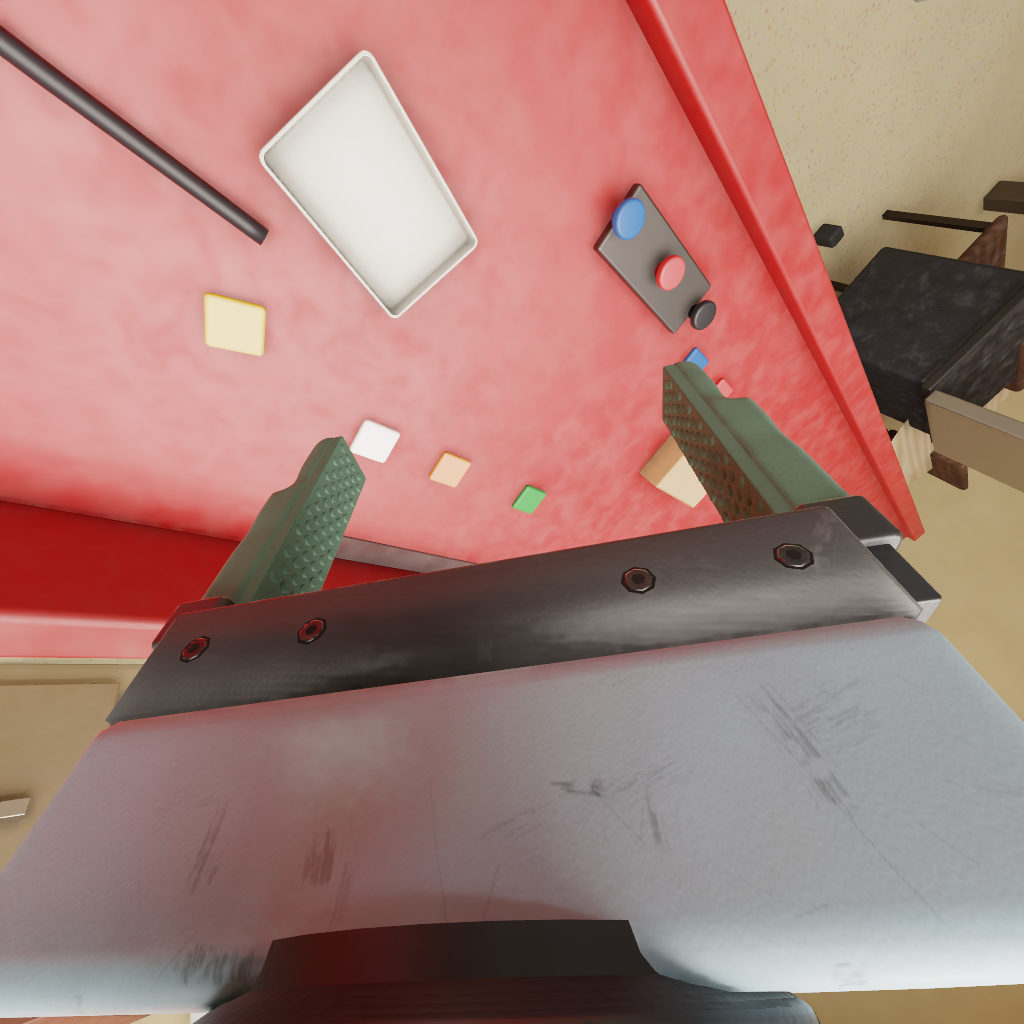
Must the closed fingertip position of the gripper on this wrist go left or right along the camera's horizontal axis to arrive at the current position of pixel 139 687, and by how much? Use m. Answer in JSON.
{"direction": "left", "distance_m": 0.054}

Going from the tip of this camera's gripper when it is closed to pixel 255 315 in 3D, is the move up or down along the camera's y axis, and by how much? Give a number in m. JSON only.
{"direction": "up", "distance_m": 0.161}

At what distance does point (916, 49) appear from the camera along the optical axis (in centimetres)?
162.5

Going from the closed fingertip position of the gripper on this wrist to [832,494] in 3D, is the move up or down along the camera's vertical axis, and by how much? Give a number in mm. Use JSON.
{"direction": "down", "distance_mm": 27}

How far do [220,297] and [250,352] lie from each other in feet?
0.17

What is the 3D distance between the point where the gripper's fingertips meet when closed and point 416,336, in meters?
0.40

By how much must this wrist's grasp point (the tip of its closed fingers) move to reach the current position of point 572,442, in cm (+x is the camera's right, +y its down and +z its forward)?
(10.5, -8.6, 55.6)

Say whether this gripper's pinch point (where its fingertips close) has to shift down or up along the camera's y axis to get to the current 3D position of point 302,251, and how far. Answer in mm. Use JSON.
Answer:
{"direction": "up", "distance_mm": 218}

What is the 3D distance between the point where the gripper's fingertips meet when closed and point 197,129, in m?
0.40

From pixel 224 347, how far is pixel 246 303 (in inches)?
1.93

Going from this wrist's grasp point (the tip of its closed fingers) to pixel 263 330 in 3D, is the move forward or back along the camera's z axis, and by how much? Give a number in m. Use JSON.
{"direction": "forward", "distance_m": 0.272}

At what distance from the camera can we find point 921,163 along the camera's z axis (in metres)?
1.98

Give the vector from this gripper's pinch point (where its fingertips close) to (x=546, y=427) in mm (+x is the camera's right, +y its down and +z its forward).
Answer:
(58, -102, 512)

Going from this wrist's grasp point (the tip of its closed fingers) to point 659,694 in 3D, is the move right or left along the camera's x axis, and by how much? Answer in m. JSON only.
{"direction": "right", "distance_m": 0.020}

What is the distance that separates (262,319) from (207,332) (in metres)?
0.05

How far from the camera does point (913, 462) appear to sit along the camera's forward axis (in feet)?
7.53

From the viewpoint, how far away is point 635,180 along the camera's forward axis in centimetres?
49.1

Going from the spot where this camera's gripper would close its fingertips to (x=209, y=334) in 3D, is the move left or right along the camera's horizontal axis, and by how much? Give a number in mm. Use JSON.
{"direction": "left", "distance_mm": 286}

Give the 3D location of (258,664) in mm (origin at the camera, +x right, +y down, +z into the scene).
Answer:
(-38, 23, 64)

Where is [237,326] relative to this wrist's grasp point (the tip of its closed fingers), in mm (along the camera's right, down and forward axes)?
(-262, -150, 260)
